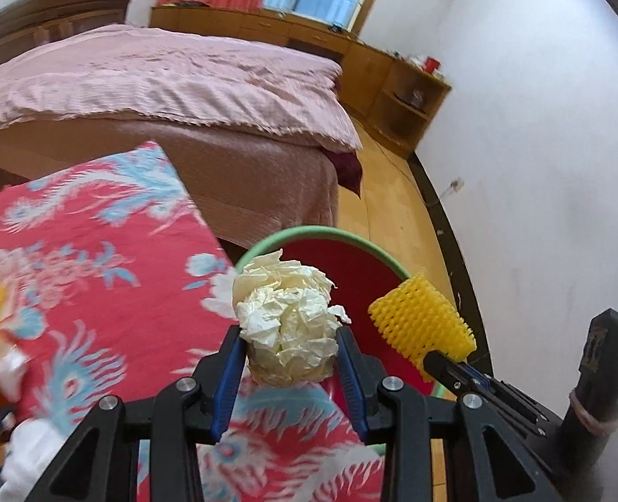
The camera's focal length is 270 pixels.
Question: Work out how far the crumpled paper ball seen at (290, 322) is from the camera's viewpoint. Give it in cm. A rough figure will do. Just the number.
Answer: 11

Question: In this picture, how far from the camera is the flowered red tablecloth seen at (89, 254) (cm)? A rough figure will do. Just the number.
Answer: 17

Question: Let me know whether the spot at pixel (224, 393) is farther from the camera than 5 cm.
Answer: Yes.

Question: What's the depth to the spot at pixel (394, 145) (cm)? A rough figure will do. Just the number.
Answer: 219

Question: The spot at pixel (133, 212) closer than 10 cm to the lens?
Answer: No.

